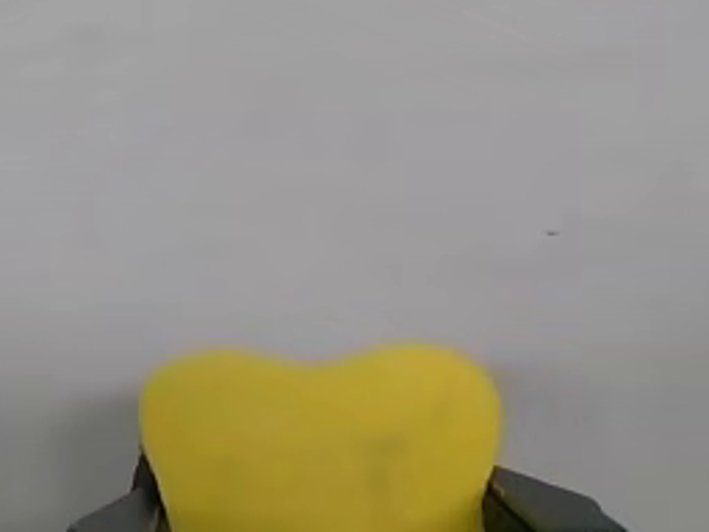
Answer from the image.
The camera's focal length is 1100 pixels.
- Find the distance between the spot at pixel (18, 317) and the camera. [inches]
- Somewhere near 4.7 inches.
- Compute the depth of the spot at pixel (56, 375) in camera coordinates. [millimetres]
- About 115 millimetres.
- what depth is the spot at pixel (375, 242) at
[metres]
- 0.132 metres from the camera.
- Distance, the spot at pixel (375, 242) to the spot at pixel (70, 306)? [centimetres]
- Somewhere around 3.6 centimetres.
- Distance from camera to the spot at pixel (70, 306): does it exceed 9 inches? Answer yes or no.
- No.
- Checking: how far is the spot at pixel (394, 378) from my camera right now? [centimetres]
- 10.8 centimetres, roughly.
